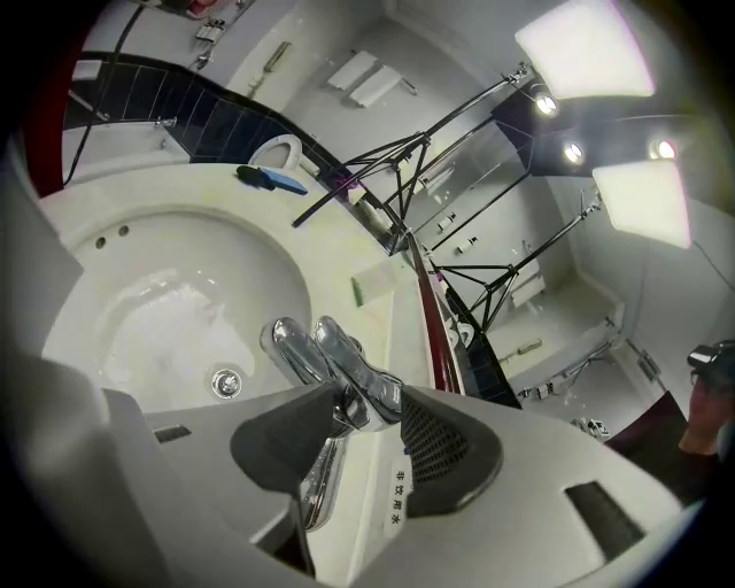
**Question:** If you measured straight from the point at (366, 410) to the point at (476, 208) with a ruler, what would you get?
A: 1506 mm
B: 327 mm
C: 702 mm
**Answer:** A

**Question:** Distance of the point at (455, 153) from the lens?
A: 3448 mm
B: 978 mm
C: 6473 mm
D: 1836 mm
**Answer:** B

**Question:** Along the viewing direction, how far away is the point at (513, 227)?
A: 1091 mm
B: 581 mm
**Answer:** A

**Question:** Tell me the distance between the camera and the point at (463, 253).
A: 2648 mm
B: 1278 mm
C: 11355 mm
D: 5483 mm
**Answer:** B

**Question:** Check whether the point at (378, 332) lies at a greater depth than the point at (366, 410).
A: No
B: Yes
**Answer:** B

